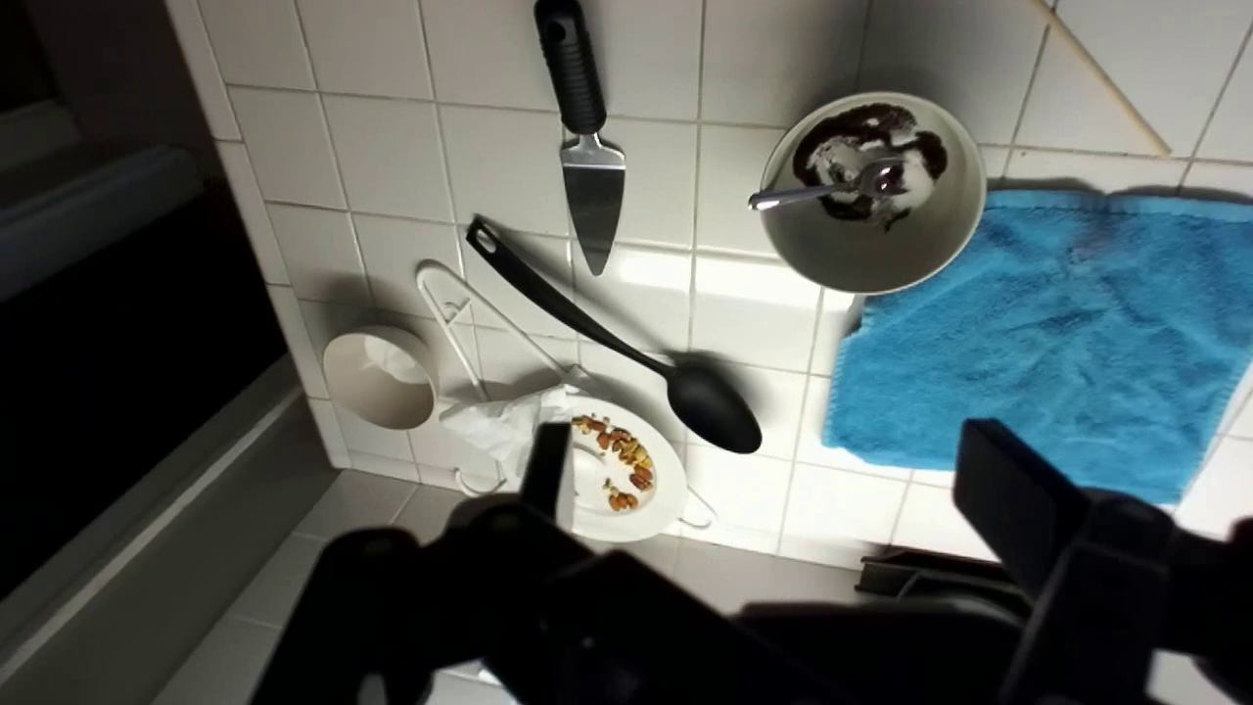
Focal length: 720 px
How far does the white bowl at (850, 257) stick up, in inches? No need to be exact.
2
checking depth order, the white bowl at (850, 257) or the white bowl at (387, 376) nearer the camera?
white bowl at (850, 257)
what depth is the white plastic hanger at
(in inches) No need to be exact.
27
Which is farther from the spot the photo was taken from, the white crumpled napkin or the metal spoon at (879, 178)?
white crumpled napkin
